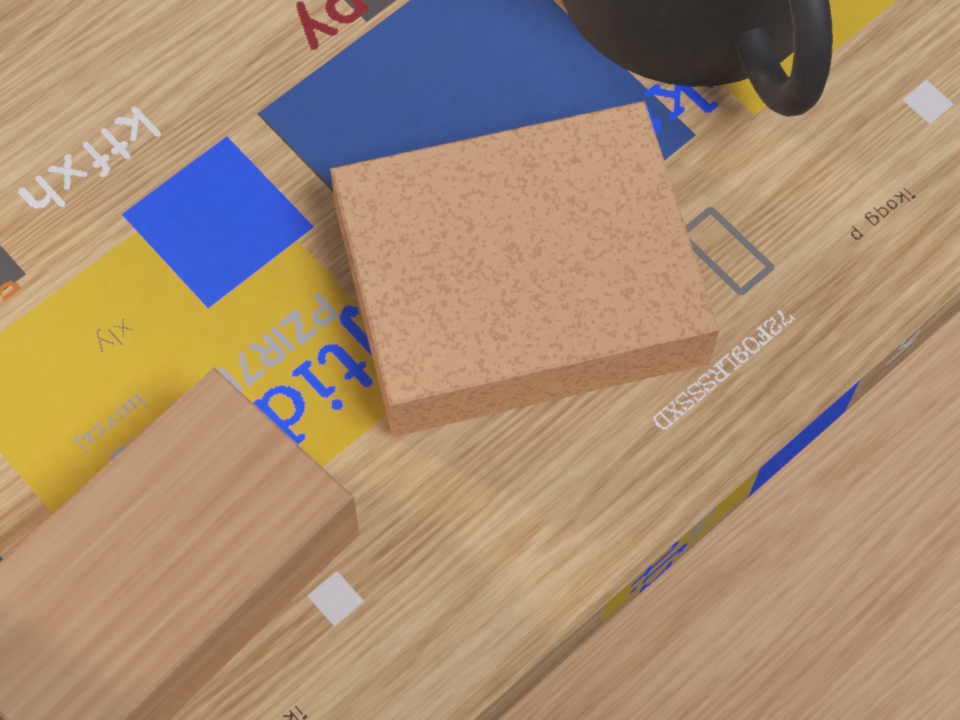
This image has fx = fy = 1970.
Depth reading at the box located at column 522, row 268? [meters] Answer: 0.530
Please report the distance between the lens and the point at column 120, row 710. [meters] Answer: 0.474
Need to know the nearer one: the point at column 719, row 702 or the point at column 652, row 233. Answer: point at column 652, row 233
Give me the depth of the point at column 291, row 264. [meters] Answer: 0.557
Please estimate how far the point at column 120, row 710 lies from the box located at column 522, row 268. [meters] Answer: 0.157
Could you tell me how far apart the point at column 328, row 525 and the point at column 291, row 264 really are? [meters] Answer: 0.093
